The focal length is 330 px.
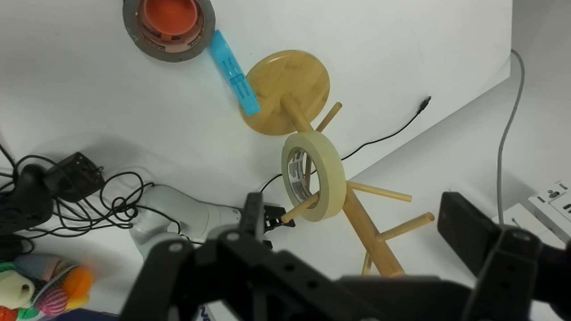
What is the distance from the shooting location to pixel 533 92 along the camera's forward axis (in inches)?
28.83

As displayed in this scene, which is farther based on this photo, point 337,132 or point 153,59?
point 337,132

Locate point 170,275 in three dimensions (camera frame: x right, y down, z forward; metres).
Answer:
(-0.034, 0.033, 0.095)

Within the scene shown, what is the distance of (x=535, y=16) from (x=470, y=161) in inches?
14.37

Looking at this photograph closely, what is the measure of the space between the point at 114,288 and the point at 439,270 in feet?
2.414

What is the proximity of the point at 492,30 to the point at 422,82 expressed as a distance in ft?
0.520

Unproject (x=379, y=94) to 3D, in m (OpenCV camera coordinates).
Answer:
(0.184, -0.133, 0.651)

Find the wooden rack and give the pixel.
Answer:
(365, 228)

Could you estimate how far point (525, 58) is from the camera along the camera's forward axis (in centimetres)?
75.5

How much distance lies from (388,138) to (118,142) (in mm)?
557

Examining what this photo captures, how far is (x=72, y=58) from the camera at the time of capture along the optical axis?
0.419 m

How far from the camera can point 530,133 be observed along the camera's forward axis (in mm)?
704

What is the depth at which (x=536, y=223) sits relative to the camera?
0.558 m

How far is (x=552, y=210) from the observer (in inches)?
21.93

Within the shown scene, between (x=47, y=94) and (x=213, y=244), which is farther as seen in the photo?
(x=47, y=94)

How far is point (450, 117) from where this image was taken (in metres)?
0.801

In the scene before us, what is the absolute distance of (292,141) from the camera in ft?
1.382

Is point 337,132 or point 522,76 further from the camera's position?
point 522,76
